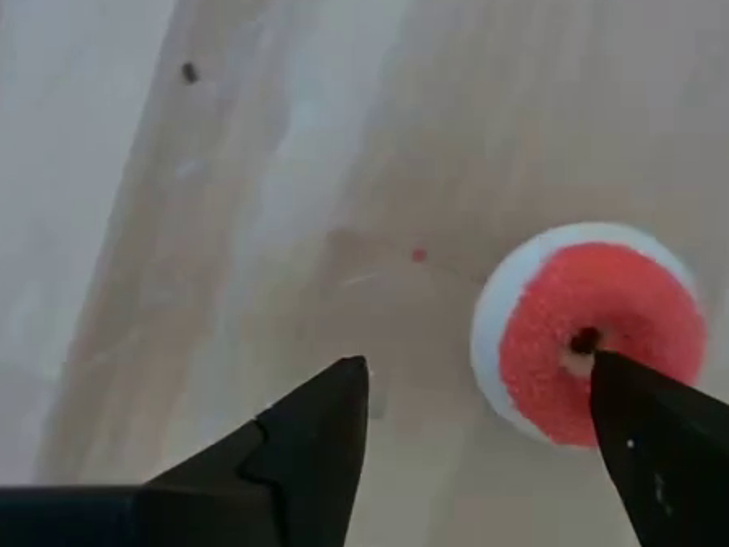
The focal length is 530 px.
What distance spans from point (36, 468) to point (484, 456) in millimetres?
116

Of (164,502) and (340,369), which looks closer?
(164,502)

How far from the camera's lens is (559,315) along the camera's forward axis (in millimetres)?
102

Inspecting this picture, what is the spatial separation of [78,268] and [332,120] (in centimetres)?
7.1

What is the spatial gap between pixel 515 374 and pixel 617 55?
84mm

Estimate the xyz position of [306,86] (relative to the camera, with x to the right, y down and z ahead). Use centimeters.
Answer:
(-1.3, -4.4, 12.7)

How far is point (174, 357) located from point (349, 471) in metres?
0.067

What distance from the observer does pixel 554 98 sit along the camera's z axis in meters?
0.126

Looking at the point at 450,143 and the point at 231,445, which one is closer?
the point at 231,445

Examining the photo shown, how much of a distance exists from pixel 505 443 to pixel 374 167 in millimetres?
81

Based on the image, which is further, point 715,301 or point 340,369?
point 715,301

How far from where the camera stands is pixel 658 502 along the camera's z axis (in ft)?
0.250

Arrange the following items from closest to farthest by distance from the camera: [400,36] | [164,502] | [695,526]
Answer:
[164,502] → [695,526] → [400,36]

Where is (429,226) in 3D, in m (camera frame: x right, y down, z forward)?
(0.017, -0.012, 0.132)

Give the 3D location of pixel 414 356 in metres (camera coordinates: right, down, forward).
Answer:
(0.013, 0.022, 0.137)

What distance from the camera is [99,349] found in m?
0.139

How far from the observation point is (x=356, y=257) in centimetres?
13.3

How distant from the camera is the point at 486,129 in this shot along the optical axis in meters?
0.127

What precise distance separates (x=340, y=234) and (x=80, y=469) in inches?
3.58

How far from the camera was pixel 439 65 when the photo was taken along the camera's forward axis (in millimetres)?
126

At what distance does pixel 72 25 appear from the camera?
12.7 centimetres

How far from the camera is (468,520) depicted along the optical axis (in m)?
0.143

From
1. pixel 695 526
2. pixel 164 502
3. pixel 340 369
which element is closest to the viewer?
pixel 164 502
